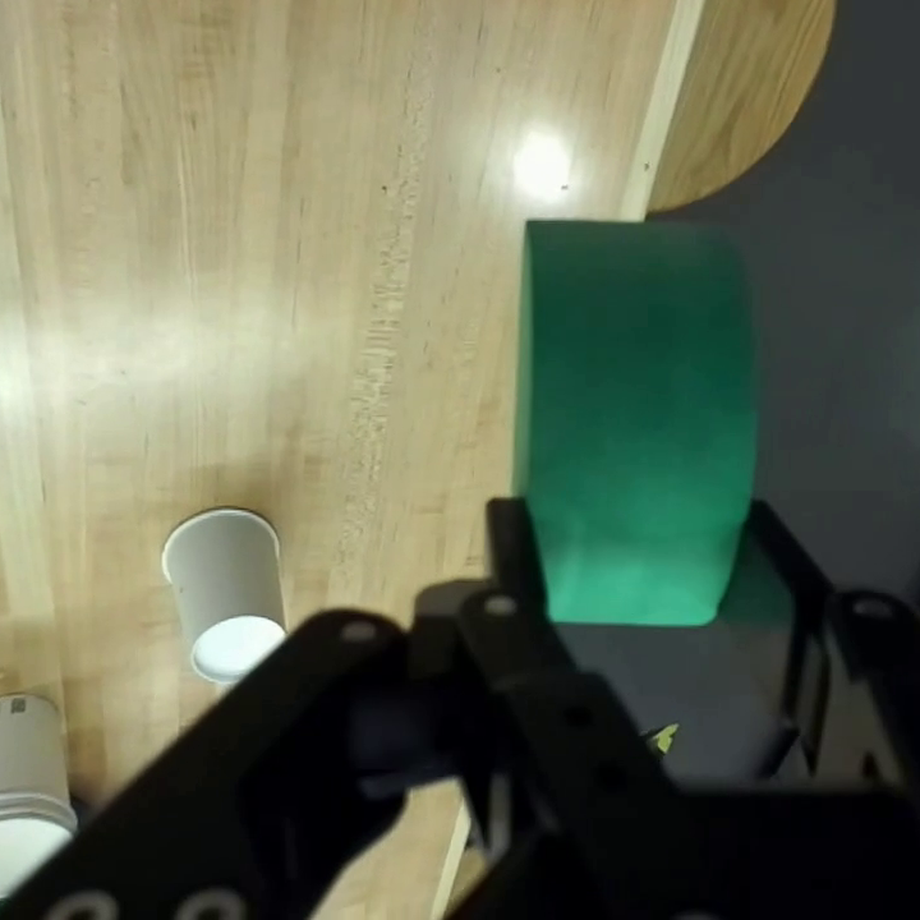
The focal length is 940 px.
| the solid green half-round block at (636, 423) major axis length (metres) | 0.078 |
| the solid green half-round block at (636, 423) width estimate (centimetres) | 4.2 |
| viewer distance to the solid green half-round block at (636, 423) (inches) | 6.4 |
